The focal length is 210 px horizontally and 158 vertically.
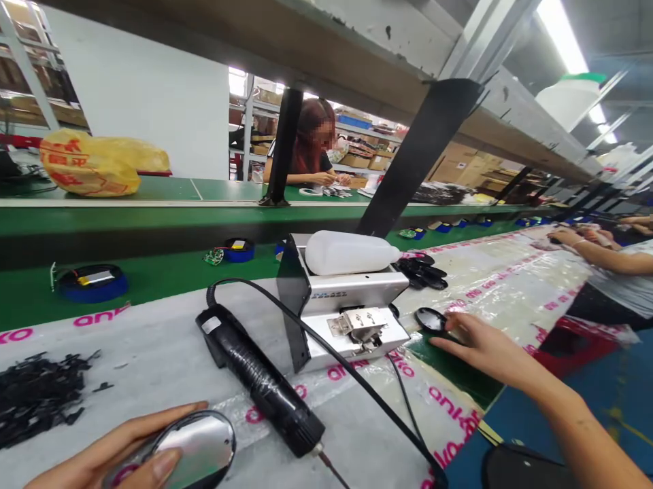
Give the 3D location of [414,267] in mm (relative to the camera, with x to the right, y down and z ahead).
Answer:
(211, 73, 524)

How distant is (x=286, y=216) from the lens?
64.6 centimetres

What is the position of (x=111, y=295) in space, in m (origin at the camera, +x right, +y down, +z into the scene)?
(-0.299, 0.094, 0.283)

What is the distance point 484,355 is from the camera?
29.1cm

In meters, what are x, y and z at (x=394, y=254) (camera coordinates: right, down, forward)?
(0.081, 0.016, 0.261)

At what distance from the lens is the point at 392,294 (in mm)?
272

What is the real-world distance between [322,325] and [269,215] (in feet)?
1.61

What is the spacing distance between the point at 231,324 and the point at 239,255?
0.20 meters

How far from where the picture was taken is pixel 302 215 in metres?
0.67

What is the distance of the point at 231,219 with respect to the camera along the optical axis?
564 millimetres

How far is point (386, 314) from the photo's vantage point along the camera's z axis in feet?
0.92

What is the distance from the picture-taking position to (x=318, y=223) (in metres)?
0.65

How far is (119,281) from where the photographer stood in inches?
11.41

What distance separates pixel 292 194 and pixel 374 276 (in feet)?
2.58

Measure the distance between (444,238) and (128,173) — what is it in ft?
3.67

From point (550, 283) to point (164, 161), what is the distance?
122.9cm

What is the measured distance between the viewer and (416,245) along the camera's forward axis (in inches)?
32.03
